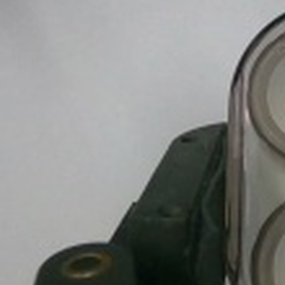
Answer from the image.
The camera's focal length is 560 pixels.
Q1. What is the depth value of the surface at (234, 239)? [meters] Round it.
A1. 0.09 m

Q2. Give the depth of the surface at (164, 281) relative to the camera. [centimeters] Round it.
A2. 7 cm

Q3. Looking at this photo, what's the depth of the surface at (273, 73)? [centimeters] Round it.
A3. 9 cm

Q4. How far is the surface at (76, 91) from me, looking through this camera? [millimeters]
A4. 167 mm

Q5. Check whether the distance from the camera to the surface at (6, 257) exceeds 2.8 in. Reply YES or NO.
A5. YES

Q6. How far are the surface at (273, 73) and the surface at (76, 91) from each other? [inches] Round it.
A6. 4 in

